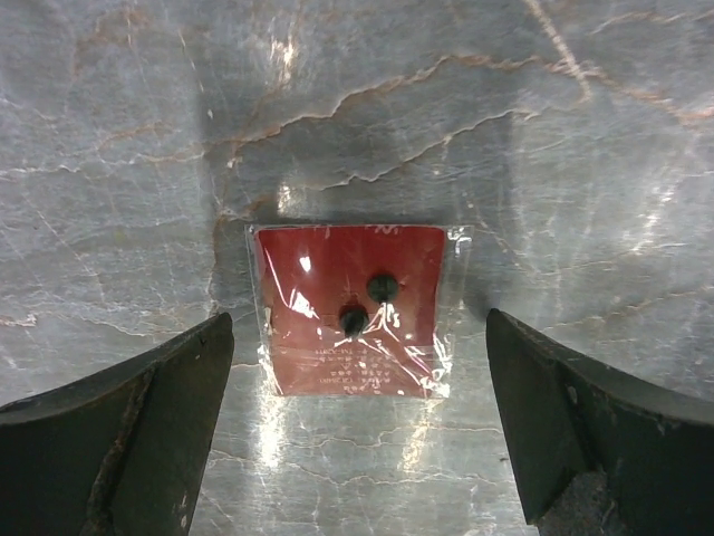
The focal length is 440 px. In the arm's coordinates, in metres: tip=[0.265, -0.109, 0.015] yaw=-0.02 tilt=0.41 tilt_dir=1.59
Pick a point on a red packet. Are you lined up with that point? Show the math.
Red packet: pixel (316, 270)
Going straight down, the gripper lands at: (357, 322)
Error right in the picture: about -0.012 m
Error up in the picture: about 0.019 m
Picture right, in the arm's axes = (cos(yaw), sin(yaw)) = (cos(-0.02), sin(-0.02)) = (1.000, -0.020)
Picture up, in the arm's axes = (-sin(yaw), cos(yaw)) = (0.020, 1.000)
Move = error right * picture right + error up * picture up = -0.012 * (1.000, -0.020) + 0.019 * (0.020, 1.000) = (-0.012, 0.019) m
Target = tip + move = (0.265, -0.109) + (-0.012, 0.019) = (0.253, -0.090) m
Length of the move = sqrt((-0.012)^2 + 0.019^2) = 0.022 m
Lined up (within 0.02 m)? 0.022 >= 0.02, so no
